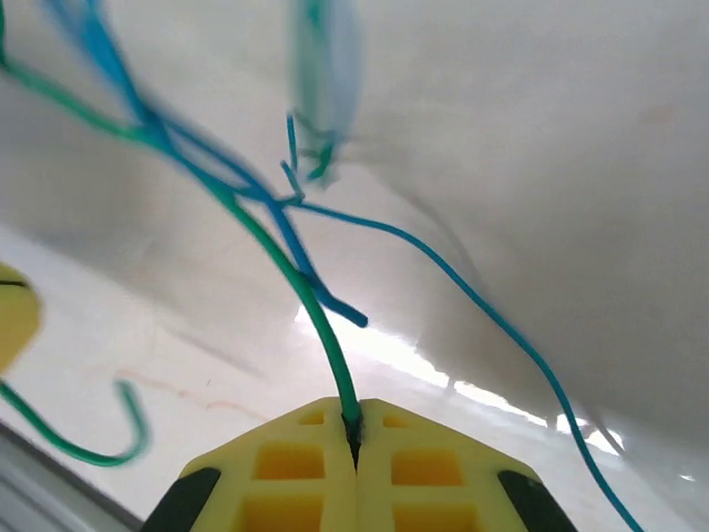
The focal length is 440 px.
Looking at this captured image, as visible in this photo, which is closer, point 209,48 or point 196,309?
point 209,48

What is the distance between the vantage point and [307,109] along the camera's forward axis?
124 millimetres

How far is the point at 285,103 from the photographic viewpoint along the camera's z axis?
0.127 metres

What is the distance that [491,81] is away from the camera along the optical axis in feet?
0.338

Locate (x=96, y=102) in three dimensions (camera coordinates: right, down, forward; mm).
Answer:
(-94, -60, 159)

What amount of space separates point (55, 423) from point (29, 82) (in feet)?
0.501

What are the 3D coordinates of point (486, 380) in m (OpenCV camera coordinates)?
(0.036, 0.030, 0.115)

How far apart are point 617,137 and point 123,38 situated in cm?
15.5

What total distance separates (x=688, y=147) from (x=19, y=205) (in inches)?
9.34

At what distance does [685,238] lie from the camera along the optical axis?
92 millimetres

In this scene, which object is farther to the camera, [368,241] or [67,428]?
[67,428]

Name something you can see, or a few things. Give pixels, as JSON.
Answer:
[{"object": "blue cable", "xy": [465, 293]}, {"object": "teal-green cable", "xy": [298, 279]}]

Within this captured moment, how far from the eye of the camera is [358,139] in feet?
0.391

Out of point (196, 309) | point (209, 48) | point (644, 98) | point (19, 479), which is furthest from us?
point (19, 479)

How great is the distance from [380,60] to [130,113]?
95 mm

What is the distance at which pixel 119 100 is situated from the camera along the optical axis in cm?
15.5

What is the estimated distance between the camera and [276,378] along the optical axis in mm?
145

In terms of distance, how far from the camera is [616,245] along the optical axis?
0.098 metres
